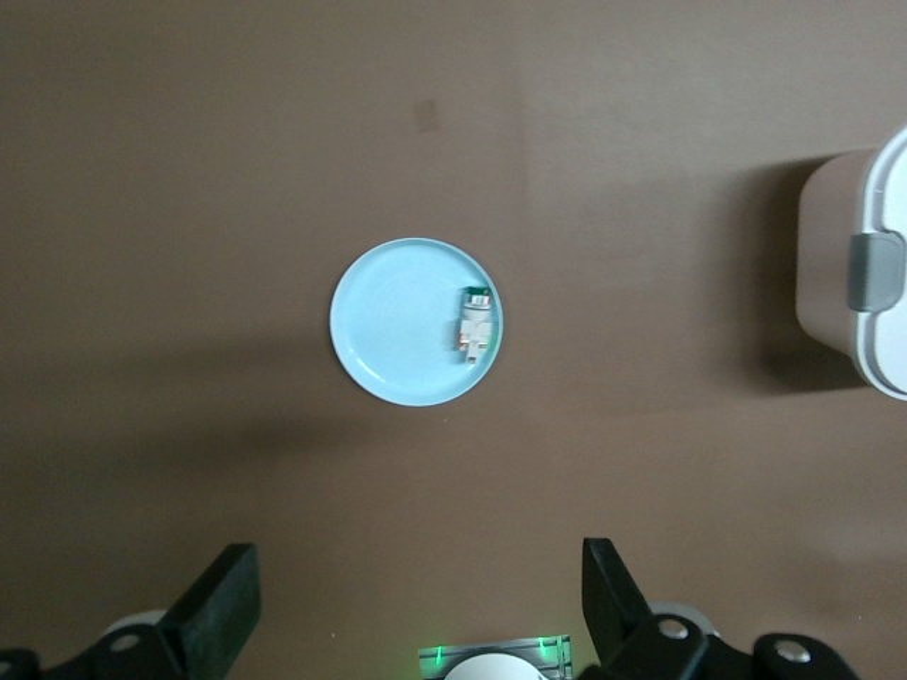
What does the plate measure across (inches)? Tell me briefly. About 7.4 inches.
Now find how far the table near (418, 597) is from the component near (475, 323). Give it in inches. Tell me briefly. I get 14.4 inches.
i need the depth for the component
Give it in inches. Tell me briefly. Somewhere near 22.7 inches.
